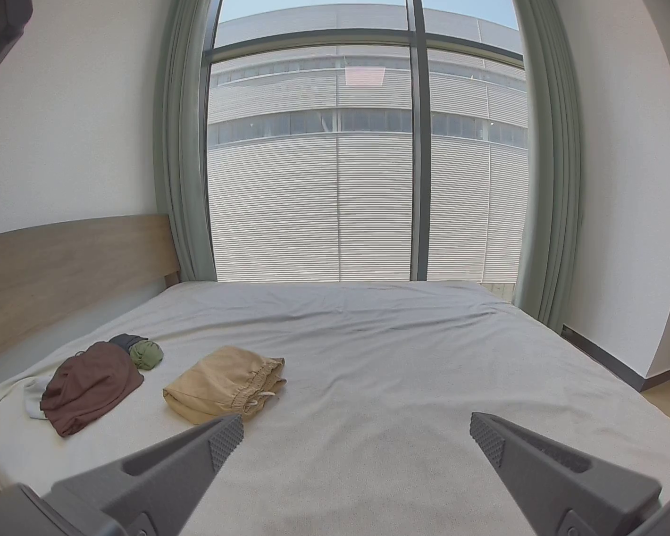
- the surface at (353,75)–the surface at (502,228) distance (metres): 1.4
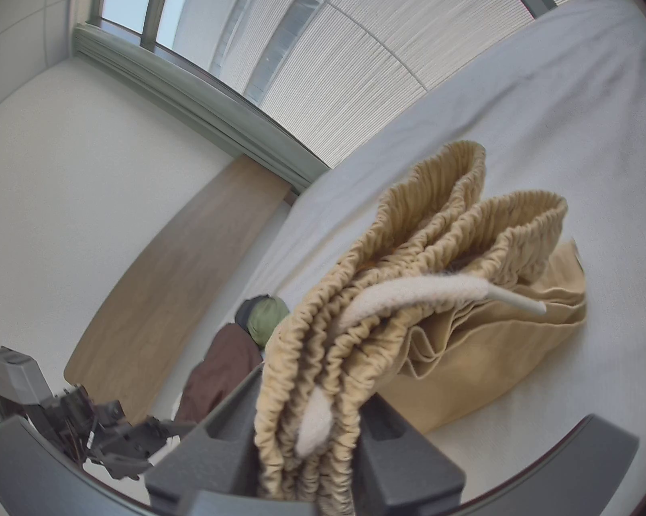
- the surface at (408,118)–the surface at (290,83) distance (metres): 0.7
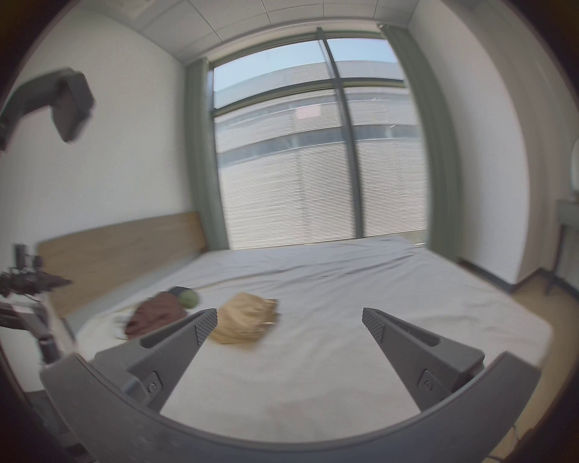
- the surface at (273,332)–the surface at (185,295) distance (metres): 0.5
